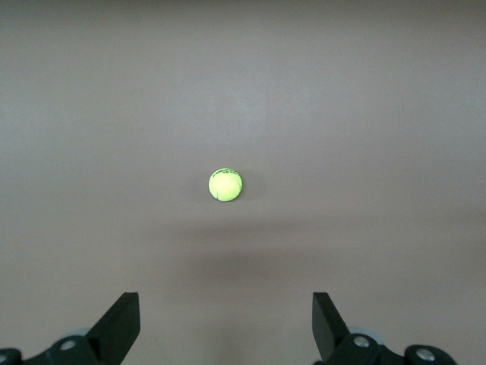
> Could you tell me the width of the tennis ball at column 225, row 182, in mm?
65
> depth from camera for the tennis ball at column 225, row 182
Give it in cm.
57.2
